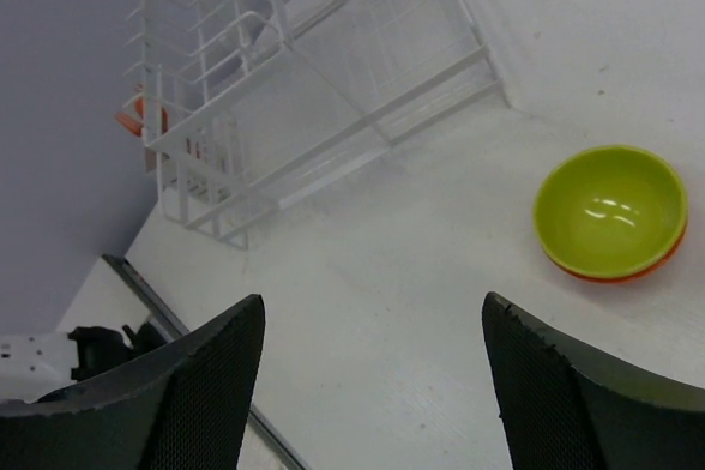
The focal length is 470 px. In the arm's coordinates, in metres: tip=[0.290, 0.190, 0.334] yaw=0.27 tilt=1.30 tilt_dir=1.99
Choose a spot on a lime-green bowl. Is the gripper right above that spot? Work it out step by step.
Lime-green bowl: at (613, 208)
Going straight down, the gripper lands at: (557, 373)
Offset right in the picture ~ 0.069 m
Offset up in the picture ~ 0.130 m
Picture right, in the arm's axes = (cos(yaw), sin(yaw)) = (cos(0.27), sin(0.27)) = (0.964, 0.267)
Picture up, in the arm's axes = (-sin(yaw), cos(yaw)) = (-0.267, 0.964)
Move = offset right * picture right + offset up * picture up = 0.069 * (0.964, 0.267) + 0.130 * (-0.267, 0.964) = (0.032, 0.144) m
Target = tip + move = (0.290, 0.190) + (0.032, 0.144) = (0.322, 0.334) m
Distance to move = sqrt(0.032**2 + 0.144**2) = 0.148 m
Lined up (within 0.02 m)? 0.148 >= 0.02, so no
